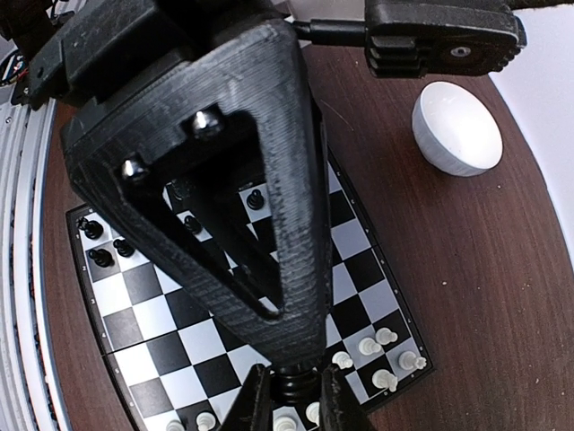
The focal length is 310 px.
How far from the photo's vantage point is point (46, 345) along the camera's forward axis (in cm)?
21.1

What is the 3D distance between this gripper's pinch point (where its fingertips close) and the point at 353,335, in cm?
17.6

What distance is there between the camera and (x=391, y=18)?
0.068 m

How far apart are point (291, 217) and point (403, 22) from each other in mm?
61

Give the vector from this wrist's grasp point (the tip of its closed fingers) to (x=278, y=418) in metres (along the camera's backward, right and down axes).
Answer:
(-0.123, -0.013, 0.117)

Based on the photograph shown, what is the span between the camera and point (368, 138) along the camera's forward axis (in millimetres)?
342

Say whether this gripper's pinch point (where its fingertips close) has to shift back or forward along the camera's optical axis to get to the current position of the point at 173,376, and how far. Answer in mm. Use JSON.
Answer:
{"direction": "forward", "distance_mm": 124}

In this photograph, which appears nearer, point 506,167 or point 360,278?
point 360,278

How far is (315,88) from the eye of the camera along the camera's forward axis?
35.5cm

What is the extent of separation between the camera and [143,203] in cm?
7.1

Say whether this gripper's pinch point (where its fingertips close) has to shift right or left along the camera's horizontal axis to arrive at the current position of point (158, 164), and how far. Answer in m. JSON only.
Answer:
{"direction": "left", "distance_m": 0.034}

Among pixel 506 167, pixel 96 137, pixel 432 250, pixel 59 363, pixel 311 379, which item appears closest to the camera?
pixel 96 137

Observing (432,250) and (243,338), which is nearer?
(243,338)

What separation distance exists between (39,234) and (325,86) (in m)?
0.376

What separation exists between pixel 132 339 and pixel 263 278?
0.619ft

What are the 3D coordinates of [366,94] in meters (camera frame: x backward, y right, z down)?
(-0.367, 0.097, -0.153)

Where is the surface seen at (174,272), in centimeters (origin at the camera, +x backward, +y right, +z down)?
(-7.3, -3.0, 1.5)

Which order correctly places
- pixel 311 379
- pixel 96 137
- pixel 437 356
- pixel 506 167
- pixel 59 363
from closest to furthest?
pixel 96 137, pixel 311 379, pixel 59 363, pixel 437 356, pixel 506 167

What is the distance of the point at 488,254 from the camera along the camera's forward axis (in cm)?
32.0

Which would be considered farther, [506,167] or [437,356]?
[506,167]

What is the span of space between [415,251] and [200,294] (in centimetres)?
27.9

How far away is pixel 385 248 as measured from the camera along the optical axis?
0.987 feet

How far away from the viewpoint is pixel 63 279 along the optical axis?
9.32 inches

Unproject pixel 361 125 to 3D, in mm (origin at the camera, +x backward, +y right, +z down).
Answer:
(-347, 84, -105)

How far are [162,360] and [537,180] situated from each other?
1.855 ft

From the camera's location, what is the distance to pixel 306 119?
6.2cm

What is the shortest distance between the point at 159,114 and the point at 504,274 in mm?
405
